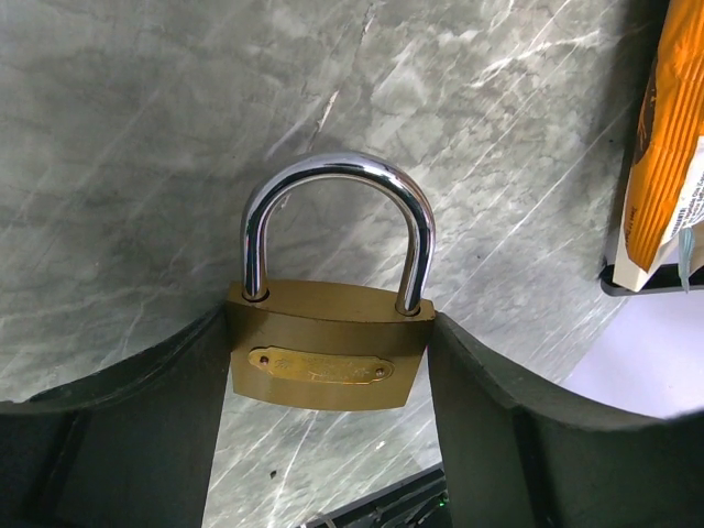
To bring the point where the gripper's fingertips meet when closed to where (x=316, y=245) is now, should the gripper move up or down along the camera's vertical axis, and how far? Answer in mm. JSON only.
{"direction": "up", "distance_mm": 25}

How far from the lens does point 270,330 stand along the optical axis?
0.137 metres

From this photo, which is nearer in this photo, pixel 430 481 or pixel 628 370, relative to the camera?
pixel 430 481

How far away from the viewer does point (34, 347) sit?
0.117 m

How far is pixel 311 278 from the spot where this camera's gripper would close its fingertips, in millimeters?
25

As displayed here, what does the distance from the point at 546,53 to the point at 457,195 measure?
68 millimetres

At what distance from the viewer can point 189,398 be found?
10.2 cm

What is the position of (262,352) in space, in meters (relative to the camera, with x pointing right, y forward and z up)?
(-0.029, 0.142, -0.028)

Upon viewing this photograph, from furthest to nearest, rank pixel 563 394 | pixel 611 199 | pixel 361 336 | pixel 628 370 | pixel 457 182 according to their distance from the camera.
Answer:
pixel 628 370 > pixel 611 199 > pixel 457 182 > pixel 361 336 > pixel 563 394

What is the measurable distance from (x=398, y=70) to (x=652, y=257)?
0.586 feet

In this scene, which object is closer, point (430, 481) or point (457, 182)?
point (457, 182)

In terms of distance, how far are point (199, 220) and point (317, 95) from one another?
0.165 feet

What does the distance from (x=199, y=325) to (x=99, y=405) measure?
0.054 m

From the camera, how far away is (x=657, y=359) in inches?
23.09

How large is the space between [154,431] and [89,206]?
5.8 centimetres

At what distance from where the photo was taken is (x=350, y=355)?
14.3cm

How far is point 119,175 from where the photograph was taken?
105 mm

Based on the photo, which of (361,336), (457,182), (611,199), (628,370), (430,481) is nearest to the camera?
(361,336)

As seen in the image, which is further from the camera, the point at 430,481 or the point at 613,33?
the point at 430,481

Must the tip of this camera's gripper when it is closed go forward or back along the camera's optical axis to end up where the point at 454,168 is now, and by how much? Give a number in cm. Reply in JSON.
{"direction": "forward", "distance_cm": 3.5}

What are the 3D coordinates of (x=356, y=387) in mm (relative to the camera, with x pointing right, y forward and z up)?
(2, 153, -43)

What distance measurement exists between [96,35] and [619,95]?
25.5cm

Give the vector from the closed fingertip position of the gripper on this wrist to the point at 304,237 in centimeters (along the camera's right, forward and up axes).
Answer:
(-1.1, 0.5, 2.8)

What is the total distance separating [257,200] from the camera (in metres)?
0.118

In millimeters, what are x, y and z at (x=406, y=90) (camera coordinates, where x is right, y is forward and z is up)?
(19, 144, 59)

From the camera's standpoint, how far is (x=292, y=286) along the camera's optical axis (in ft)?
0.472

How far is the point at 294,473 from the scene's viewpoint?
25.7 centimetres
